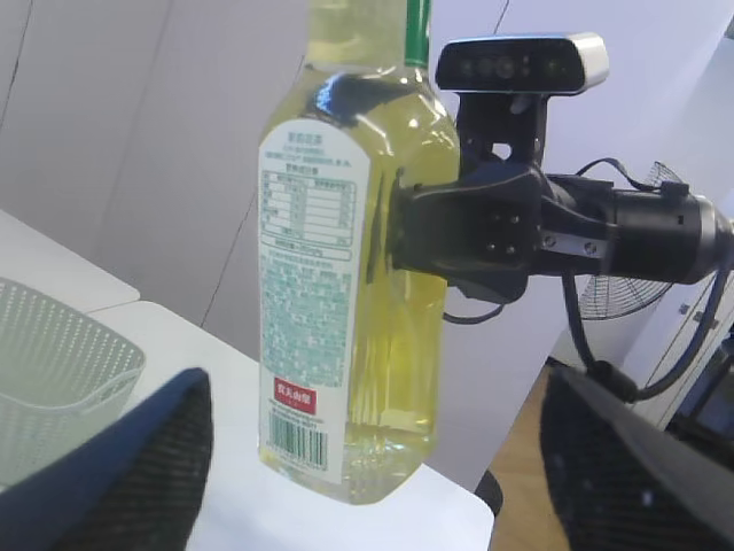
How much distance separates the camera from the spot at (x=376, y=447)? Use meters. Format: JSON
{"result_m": 0.147}
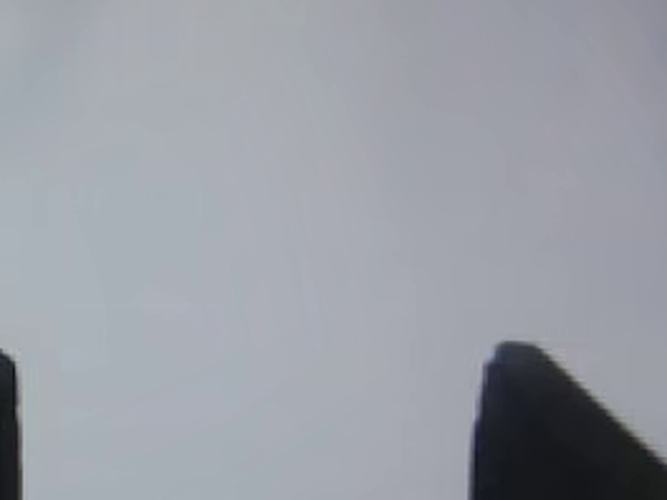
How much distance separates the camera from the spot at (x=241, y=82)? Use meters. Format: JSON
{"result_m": 0.282}
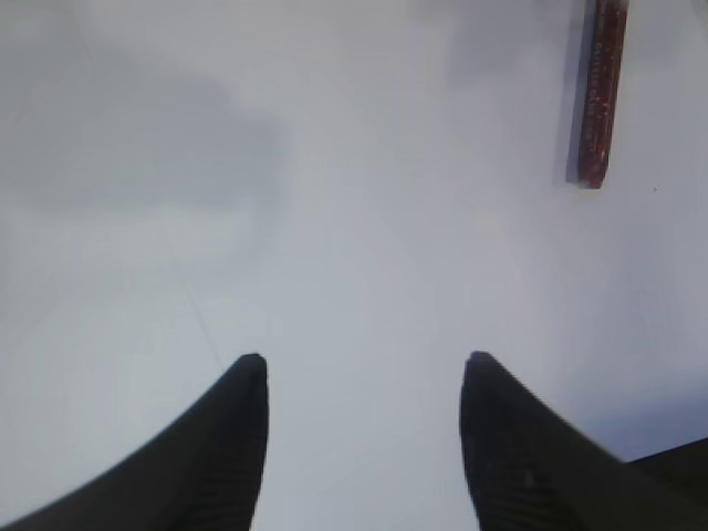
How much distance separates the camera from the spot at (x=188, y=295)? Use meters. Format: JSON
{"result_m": 0.280}
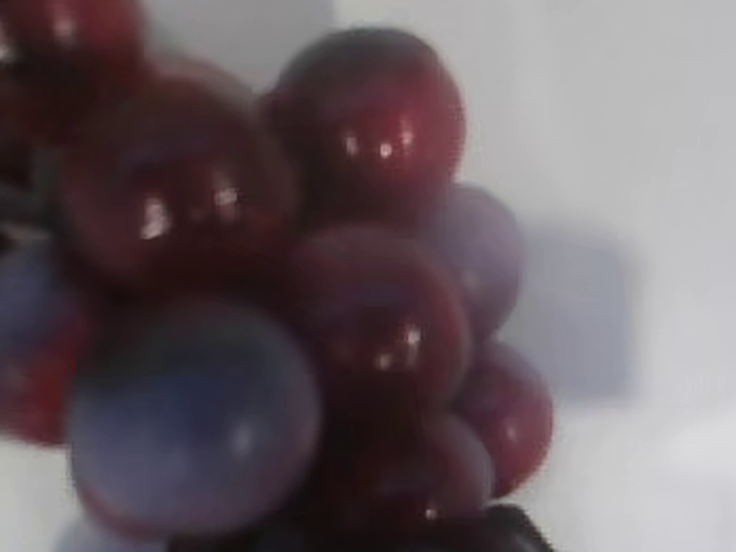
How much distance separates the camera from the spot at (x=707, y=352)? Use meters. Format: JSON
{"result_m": 0.135}
